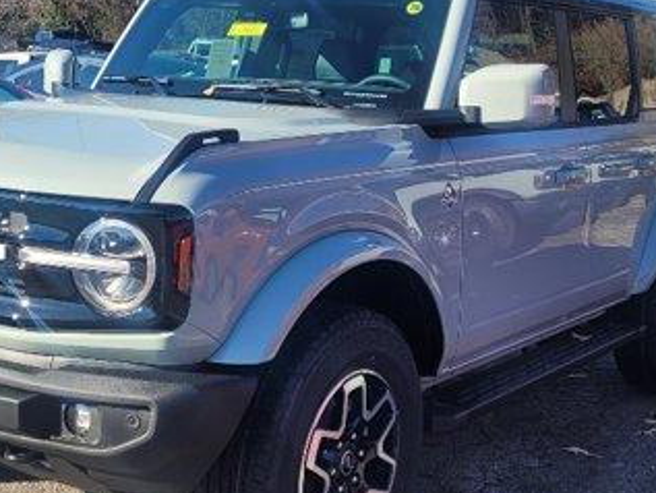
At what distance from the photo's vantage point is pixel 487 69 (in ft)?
12.3

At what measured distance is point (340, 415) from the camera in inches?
133

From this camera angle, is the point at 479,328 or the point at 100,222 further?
the point at 479,328

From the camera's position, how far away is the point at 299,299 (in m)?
3.10

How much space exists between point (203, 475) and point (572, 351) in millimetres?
2249

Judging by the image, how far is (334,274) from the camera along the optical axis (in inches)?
127

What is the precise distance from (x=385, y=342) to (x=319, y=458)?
1.32 feet

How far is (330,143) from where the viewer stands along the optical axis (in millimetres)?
3345

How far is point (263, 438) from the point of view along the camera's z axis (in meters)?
3.09

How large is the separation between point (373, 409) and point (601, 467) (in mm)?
1676

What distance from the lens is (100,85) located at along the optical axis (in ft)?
15.2

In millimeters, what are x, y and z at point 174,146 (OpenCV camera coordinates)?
(-402, -263, 2958)

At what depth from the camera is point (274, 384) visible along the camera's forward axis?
124 inches

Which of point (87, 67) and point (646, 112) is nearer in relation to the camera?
point (646, 112)

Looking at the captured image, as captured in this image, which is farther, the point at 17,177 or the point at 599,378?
the point at 599,378

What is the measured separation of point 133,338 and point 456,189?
1.41 metres

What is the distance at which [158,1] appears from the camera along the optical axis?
4888mm

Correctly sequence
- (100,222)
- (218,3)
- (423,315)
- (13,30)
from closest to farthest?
(100,222), (423,315), (218,3), (13,30)

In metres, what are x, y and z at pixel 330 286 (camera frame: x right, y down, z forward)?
(0.00, 0.12, 3.40)

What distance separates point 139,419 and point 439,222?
1.36 meters

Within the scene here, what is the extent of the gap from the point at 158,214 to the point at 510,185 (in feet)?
5.79

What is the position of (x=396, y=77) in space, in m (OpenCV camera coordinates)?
(0.24, -0.60, 4.04)

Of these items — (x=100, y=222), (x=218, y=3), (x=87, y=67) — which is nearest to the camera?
(x=100, y=222)
